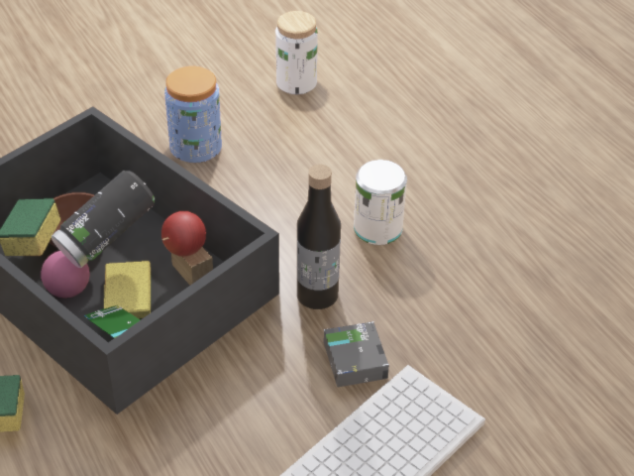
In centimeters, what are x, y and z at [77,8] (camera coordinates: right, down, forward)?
(-44.7, -42.9, 220.1)

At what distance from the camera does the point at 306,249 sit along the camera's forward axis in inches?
62.48

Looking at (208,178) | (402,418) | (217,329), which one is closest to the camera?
(402,418)

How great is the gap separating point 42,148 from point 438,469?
74.9 centimetres

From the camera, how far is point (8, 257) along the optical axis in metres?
1.725

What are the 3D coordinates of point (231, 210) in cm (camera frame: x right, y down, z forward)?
(-11.9, -3.8, 163.3)

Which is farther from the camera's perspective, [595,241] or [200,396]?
[595,241]

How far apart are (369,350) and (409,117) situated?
54.5 centimetres

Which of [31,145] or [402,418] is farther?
[31,145]

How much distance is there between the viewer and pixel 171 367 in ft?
5.144

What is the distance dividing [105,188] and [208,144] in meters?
0.288

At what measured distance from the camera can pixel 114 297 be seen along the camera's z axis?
5.373 ft

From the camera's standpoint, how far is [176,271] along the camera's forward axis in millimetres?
1709

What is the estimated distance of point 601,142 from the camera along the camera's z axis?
6.364ft

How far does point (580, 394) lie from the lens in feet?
5.122

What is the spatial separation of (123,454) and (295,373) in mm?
253

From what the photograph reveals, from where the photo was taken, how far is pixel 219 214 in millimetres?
1663
